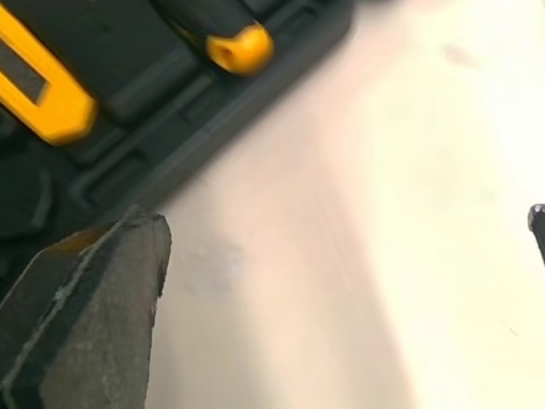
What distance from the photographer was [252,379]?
17.9 cm

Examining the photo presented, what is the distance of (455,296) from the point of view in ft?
0.59

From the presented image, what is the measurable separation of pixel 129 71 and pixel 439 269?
5.38 inches

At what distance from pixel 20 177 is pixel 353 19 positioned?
0.14 metres

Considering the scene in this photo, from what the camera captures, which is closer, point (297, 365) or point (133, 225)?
point (133, 225)

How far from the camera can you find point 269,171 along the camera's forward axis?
0.668 ft

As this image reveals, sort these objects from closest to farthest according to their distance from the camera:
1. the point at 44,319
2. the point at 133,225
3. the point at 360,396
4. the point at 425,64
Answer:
the point at 44,319, the point at 133,225, the point at 360,396, the point at 425,64

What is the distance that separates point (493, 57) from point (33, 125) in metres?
0.18

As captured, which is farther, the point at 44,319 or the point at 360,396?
the point at 360,396

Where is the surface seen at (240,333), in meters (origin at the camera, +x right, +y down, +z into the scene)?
(-0.011, 0.044, 0.184)

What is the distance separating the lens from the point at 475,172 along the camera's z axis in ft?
0.64

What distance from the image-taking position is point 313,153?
20.4 cm

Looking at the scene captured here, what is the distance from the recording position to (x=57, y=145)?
0.655 feet

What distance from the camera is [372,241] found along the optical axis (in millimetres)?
191

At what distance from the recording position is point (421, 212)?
19.3 centimetres

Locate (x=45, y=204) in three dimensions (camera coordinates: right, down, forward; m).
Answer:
(-0.079, 0.000, 0.192)

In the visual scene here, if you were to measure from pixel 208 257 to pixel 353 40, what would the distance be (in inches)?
4.33

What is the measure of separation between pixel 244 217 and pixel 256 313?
1.39 inches

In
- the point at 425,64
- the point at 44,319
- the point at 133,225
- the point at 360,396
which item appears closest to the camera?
the point at 44,319

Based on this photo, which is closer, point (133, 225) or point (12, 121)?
point (133, 225)

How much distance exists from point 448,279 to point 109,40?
157 mm

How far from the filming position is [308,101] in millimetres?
213

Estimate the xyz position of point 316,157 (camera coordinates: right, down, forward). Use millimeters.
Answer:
(17, -18, 204)
